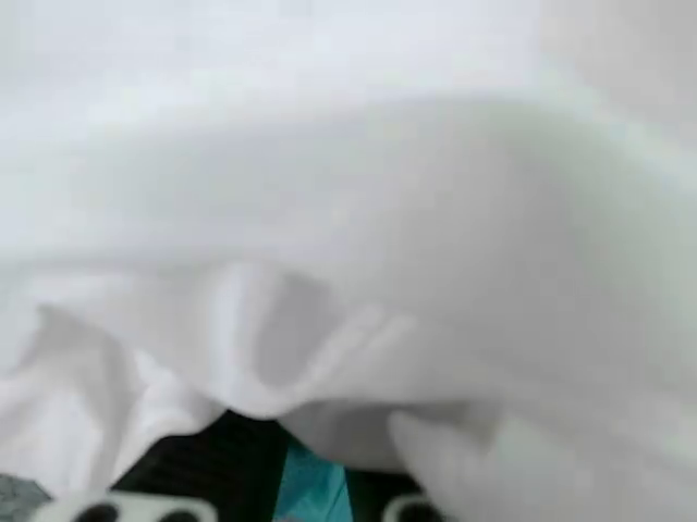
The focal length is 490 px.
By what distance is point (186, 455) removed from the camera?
95 mm
